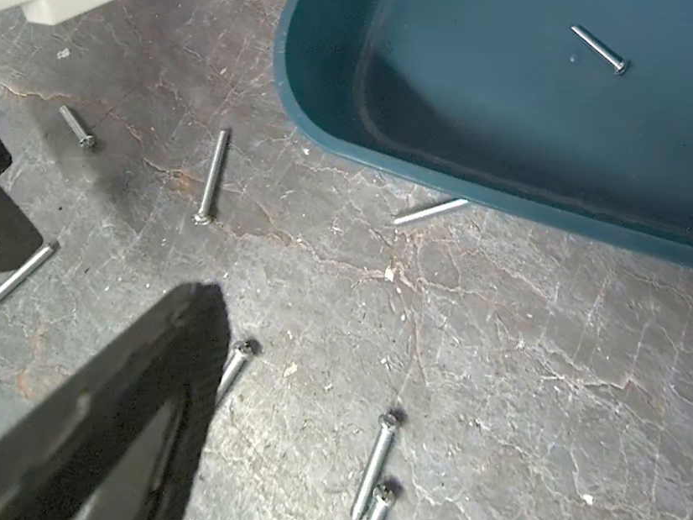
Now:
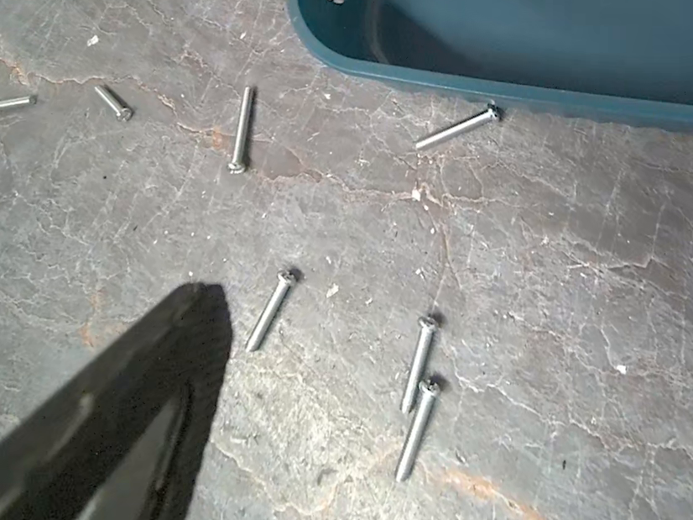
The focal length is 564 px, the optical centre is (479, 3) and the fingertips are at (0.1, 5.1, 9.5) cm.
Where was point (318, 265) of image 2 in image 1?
[278, 339]
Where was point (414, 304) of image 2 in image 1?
[376, 397]
